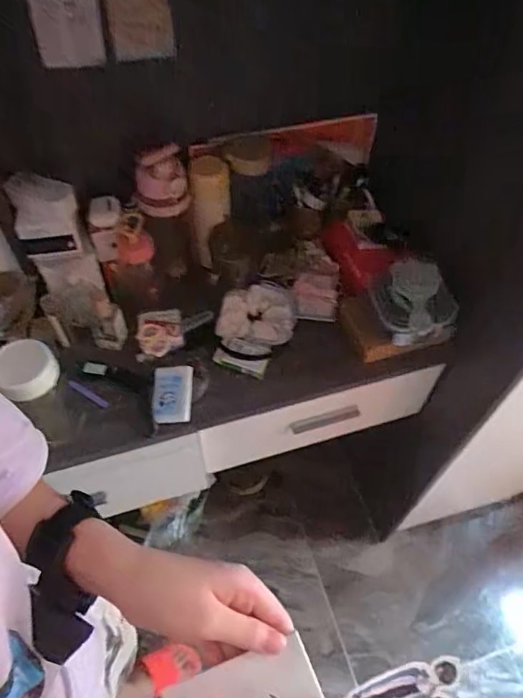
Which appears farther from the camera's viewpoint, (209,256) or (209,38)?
(209,256)

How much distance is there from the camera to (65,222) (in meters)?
0.709

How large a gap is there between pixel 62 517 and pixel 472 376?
70.0 cm

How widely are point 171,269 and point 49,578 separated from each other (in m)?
0.519

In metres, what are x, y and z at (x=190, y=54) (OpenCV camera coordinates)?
(-0.090, -0.377, 0.638)

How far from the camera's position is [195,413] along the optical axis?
0.707 meters

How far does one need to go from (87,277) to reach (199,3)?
0.381m

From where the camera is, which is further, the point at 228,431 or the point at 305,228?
the point at 305,228

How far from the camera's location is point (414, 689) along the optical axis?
0.328m

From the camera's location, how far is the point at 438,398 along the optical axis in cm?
91.9

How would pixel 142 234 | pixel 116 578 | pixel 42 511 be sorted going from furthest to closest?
pixel 142 234 → pixel 42 511 → pixel 116 578

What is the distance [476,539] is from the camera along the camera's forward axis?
146.9 centimetres

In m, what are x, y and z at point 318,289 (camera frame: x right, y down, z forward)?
(0.092, -0.095, 0.800)

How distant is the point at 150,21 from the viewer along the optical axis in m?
0.604

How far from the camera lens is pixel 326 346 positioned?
2.574 ft

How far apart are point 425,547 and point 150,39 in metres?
1.295

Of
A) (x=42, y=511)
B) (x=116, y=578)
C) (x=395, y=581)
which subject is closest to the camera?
(x=116, y=578)

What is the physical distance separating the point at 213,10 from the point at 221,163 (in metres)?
0.198

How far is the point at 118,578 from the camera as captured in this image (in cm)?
33.4

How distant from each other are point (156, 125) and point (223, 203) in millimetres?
157

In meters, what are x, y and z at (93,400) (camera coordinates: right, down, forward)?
(-0.243, 0.074, 0.719)

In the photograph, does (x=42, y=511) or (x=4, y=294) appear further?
(x=4, y=294)

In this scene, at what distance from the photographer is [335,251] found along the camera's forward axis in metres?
0.824
